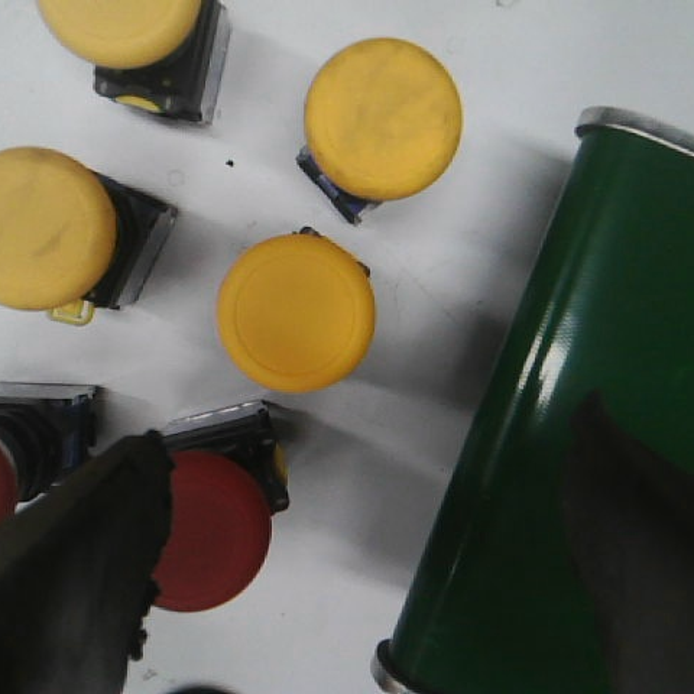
[request] Which way, left or right, should the view swing so the shot moves off the red button at 216,548 and onto the yellow button at 383,109?
[reply] Right.
[request] Is the red button at 216,548 the wrong answer to 'which is more to the right in this image, the red button at 216,548 or the yellow button at 383,109?'
[reply] Yes.
[request] If a banner gradually covered the image from the bottom up, which of the yellow button at 383,109 or the red button at 216,548 would be hidden first?
[reply] The red button.
